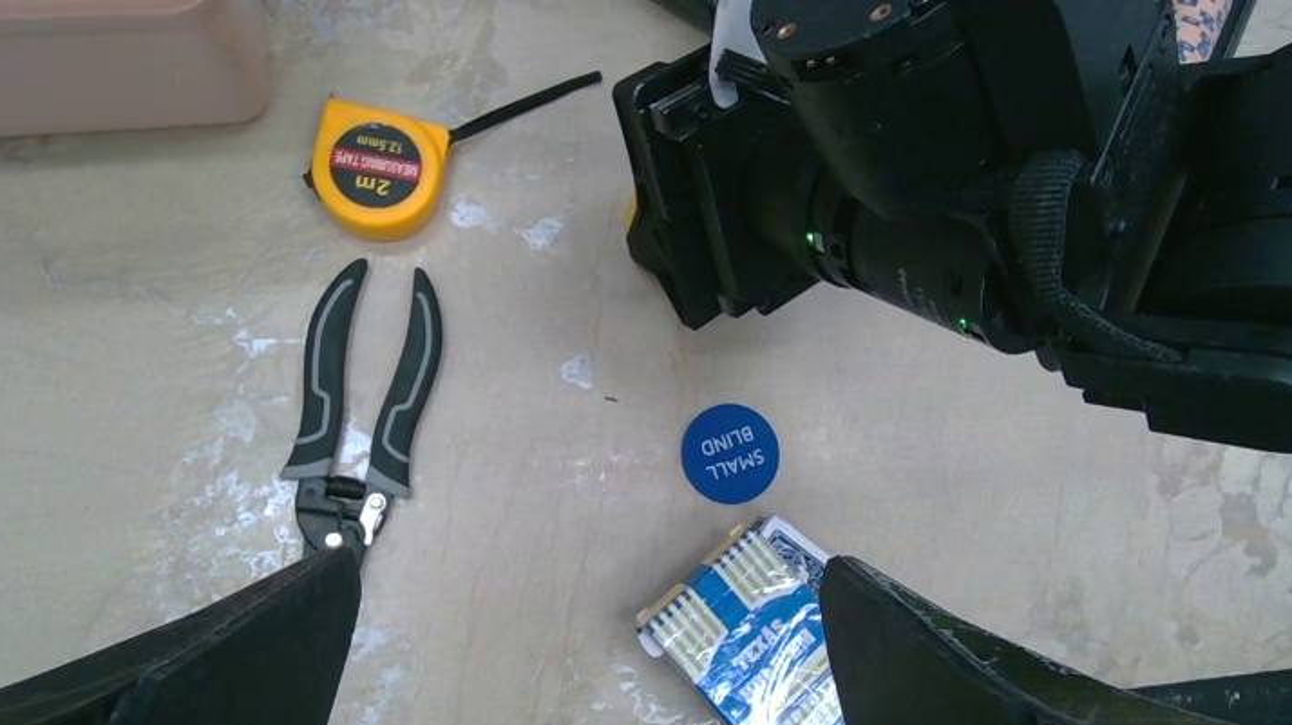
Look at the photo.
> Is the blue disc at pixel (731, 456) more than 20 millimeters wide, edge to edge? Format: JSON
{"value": true}
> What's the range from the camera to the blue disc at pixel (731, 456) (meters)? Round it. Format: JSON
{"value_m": 0.38}
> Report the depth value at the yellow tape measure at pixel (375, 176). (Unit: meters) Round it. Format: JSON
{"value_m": 0.35}
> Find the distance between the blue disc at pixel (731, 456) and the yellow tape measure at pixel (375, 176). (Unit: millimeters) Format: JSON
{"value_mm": 210}
